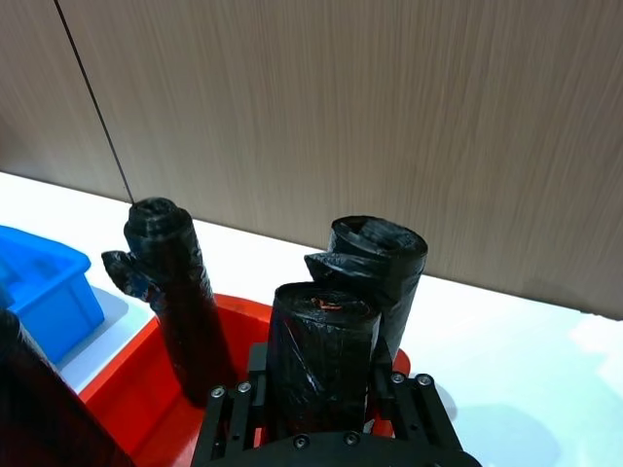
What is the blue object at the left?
A plastic bin
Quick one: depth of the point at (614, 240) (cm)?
30.4 centimetres
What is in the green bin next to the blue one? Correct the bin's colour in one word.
Red
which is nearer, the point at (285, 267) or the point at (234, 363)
the point at (234, 363)
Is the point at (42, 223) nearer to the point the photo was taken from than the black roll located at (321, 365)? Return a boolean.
false
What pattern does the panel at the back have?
Fine wood-like grain lines
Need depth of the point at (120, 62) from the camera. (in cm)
42.2 centimetres
